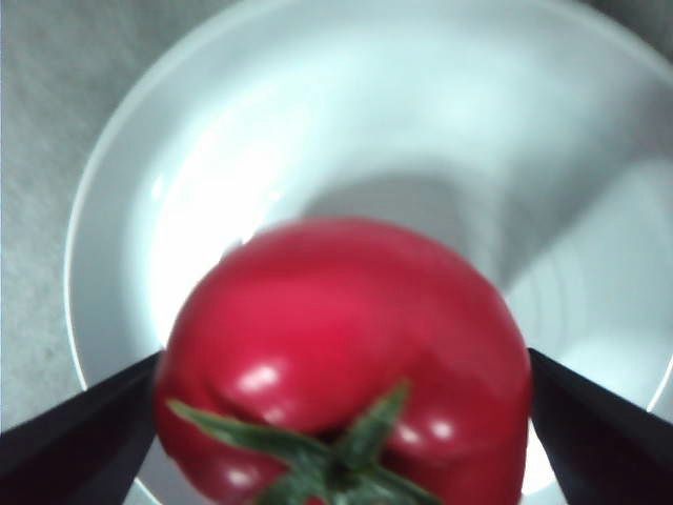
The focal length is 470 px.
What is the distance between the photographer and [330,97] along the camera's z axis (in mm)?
129

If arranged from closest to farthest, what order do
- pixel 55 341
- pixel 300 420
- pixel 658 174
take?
pixel 300 420 < pixel 658 174 < pixel 55 341

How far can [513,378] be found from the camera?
87 mm

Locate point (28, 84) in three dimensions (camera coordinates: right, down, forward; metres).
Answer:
(-0.096, -0.050, 0.144)

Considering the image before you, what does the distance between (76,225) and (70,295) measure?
0.85 inches

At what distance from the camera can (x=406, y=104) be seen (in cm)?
12.7

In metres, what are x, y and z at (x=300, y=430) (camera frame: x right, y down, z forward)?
(-0.007, 0.029, 0.078)

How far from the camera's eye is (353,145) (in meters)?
0.131

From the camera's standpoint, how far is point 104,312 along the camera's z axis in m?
0.146

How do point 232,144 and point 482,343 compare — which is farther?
point 232,144

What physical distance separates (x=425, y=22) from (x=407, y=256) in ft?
0.202

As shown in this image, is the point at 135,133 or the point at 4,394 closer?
the point at 135,133

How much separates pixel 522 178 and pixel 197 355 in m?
0.093

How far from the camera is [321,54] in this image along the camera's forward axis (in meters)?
0.123

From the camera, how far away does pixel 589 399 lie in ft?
0.303

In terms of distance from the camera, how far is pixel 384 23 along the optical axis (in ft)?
0.380

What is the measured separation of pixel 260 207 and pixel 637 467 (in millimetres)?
107

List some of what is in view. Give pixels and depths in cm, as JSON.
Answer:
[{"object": "tomato", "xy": [337, 315], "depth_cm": 8.0}, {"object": "plate", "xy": [347, 104], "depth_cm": 12.9}]
